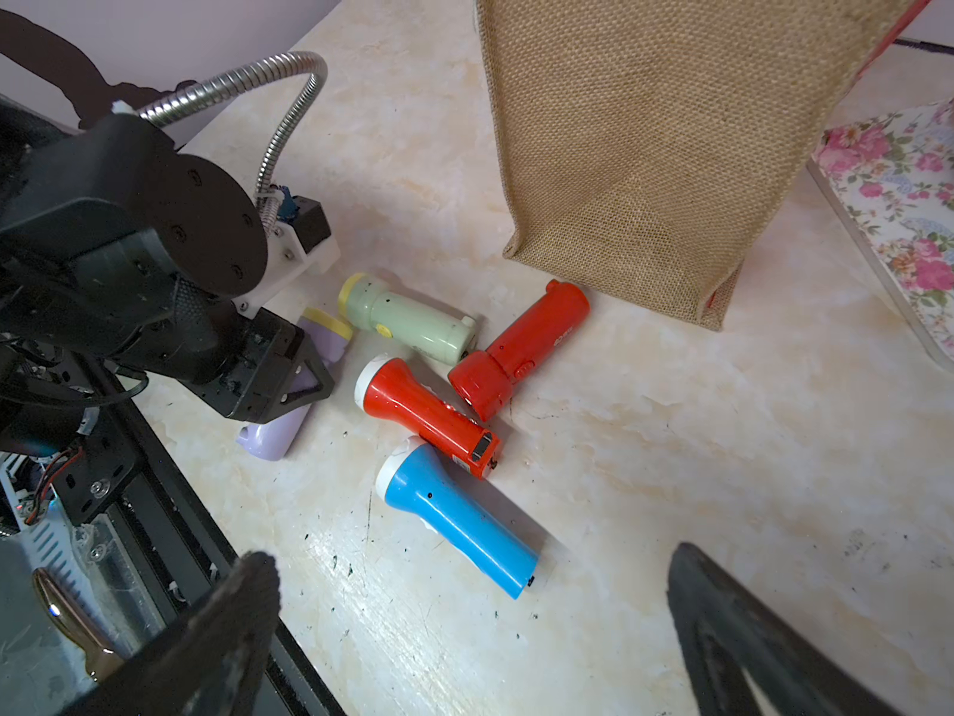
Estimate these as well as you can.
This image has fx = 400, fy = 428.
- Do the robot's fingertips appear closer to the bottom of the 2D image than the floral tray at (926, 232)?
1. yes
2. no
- 1
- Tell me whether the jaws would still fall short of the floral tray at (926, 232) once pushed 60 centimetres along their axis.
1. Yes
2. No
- 2
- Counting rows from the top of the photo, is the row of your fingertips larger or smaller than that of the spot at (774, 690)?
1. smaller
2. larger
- 1
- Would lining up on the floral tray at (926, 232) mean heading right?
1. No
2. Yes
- 2
